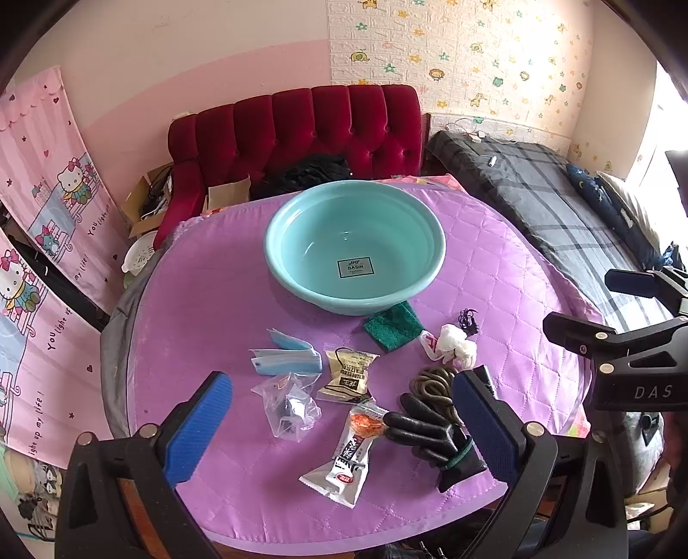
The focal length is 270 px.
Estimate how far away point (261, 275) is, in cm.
46.2
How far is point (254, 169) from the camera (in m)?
1.087
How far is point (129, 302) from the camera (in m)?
0.414
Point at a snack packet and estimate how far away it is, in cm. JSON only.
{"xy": [338, 480], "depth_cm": 25.5}
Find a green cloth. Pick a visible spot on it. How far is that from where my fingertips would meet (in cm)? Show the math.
Where the fingertips would meet: pixel (338, 366), depth ≈ 13.1 cm
Green cloth: pixel (395, 327), depth ≈ 39.2 cm
Ahead = object depth - fingertip depth = 39.2 - 13.1 = 26.1 cm
Right of the fingertips ≈ 8.5 cm
Down from the fingertips ≈ 0.9 cm
Straight-line distance = √(ahead² + right² + down²) = √(26.1² + 8.5² + 0.9²) = 27.5 cm
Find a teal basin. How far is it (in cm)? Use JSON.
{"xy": [352, 247], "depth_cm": 48.6}
